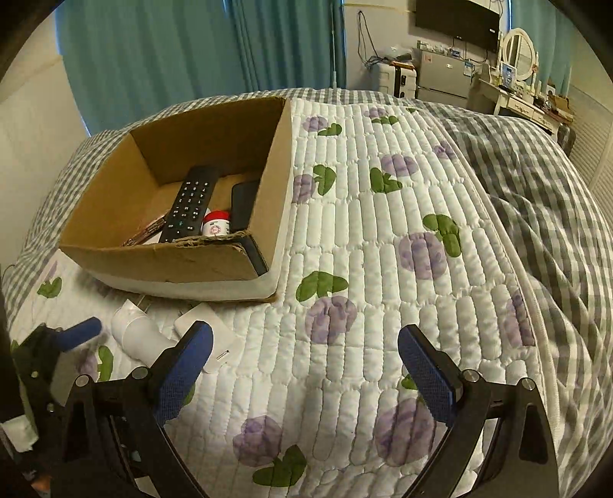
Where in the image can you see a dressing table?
[517, 96]

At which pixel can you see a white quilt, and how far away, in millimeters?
(383, 238), 209 millimeters

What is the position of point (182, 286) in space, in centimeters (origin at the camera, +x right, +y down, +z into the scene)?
(-9.6, 2.3, 16.5)

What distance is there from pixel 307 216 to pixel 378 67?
5.132ft

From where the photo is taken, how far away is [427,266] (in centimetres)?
17.5

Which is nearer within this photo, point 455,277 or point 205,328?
point 205,328

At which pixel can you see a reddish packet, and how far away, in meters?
(148, 232), 0.210 meters

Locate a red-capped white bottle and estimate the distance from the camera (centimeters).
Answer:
(217, 228), 20.9 centimeters

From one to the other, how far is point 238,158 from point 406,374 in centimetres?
28.9

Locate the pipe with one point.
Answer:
[138,337]

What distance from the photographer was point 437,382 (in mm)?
67

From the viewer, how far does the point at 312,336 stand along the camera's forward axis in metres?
0.18

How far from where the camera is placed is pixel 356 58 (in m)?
1.36

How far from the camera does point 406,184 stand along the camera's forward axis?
0.22 meters

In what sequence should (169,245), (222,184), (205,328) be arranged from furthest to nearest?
(222,184)
(169,245)
(205,328)

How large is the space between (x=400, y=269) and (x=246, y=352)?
145 mm

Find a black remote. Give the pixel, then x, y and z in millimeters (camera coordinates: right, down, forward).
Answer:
(192,205), at (-120, -54, 222)

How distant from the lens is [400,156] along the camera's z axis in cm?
25.1

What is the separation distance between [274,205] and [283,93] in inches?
16.60

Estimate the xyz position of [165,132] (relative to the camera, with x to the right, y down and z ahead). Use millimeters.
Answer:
(-176, -155, 225)

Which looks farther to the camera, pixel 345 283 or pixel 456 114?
pixel 456 114

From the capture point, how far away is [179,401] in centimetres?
6.8

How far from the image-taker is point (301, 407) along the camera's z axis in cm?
15.0
